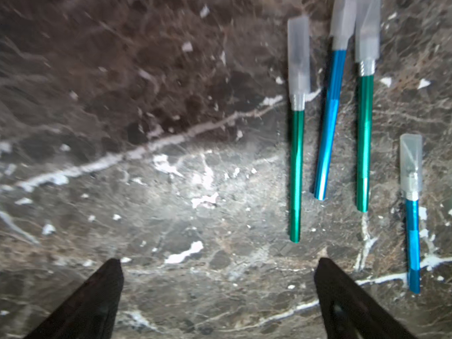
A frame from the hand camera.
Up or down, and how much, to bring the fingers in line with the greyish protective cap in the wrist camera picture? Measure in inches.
Relative to where the jaws point in the wrist view, the greyish protective cap is 2.9 inches up.

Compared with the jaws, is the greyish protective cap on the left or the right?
From the hand's current position, the greyish protective cap is to the right.

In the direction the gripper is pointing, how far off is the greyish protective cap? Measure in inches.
Projected onto the approach axis, the distance from the fingertips to the greyish protective cap comes to 3.0 inches.

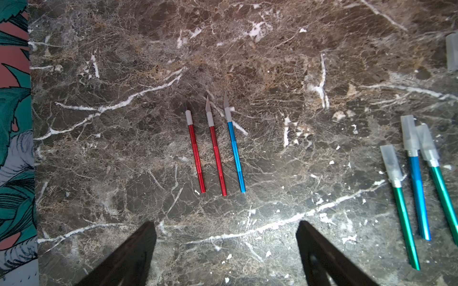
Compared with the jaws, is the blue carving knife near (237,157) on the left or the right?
From the hand's current position, the blue carving knife near (237,157) is to the right.

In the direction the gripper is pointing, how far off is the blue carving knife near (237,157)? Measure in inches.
Projected onto the approach axis, the distance from the fingertips to the blue carving knife near (237,157) comes to 5.1 inches.

